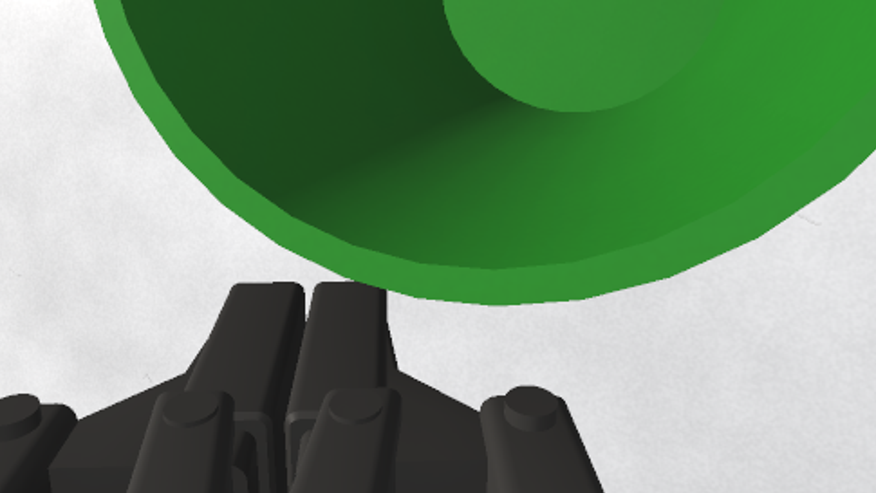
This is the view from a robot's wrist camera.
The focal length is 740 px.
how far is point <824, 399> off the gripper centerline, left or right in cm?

right 8.1

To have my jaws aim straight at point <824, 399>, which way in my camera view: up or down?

down

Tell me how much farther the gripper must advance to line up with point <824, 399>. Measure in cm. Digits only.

2.1

